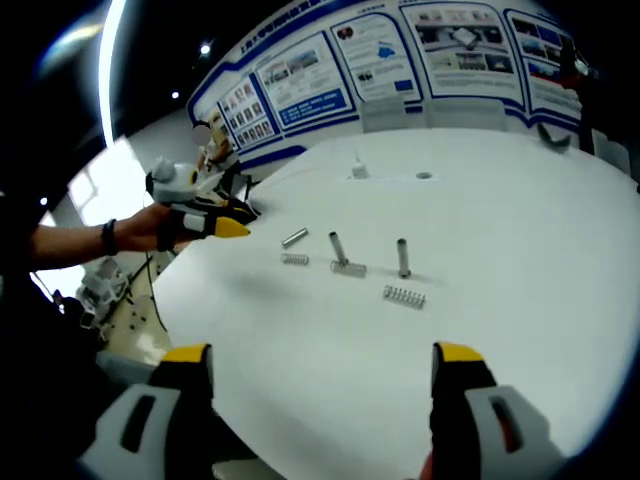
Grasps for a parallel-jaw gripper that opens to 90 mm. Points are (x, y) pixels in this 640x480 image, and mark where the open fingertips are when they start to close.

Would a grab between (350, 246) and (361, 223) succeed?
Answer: No

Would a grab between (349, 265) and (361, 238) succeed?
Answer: No

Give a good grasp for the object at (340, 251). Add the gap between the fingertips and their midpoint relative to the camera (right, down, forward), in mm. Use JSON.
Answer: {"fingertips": [[325, 248], [354, 252]], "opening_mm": 50, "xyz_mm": [23, 4, 304]}

